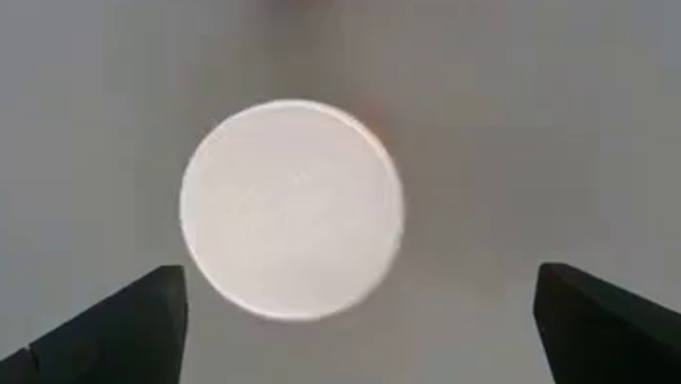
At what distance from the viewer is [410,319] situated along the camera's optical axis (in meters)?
0.20

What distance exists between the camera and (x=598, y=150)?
0.18 m

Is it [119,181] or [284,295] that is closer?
[284,295]

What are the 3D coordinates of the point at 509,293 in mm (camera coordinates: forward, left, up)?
(190, -50, -30)

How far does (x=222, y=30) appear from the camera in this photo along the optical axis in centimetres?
18.5

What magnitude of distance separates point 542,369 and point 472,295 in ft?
0.10

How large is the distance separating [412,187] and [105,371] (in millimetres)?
126

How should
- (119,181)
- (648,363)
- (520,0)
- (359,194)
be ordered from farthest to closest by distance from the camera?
1. (119,181)
2. (520,0)
3. (359,194)
4. (648,363)

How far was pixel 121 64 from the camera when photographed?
0.19 m

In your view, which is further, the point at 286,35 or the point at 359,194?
the point at 286,35

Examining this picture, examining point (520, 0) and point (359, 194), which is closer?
point (359, 194)

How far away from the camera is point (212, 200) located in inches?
5.00

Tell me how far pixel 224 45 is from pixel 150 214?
2.30 inches

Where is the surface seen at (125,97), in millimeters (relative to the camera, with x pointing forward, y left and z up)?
(193, 67, 29)

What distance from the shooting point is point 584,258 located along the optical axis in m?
0.18

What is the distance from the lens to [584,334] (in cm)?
9.1

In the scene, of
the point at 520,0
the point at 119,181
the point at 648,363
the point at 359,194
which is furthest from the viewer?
the point at 119,181

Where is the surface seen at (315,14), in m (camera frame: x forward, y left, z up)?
(0.182, 0.007, 0.051)

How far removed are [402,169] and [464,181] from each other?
18 millimetres

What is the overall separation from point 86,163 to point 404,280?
4.22 inches

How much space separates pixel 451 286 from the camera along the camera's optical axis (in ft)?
0.63

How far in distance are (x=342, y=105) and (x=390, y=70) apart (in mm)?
17

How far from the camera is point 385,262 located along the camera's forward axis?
0.12 metres
